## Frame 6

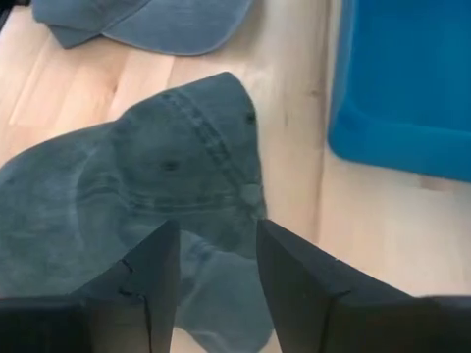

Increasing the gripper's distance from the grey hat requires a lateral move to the right.
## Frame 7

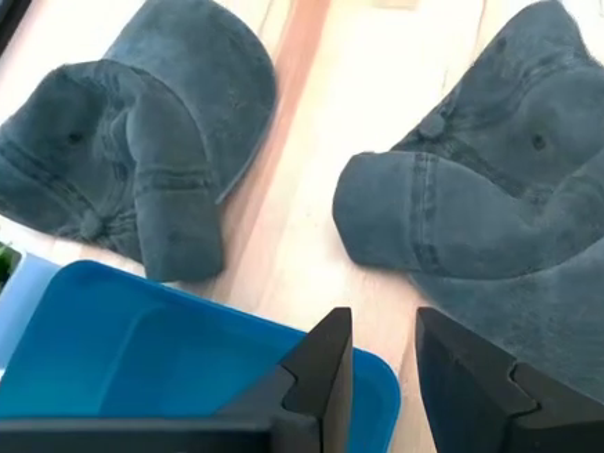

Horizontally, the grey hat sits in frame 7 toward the right.
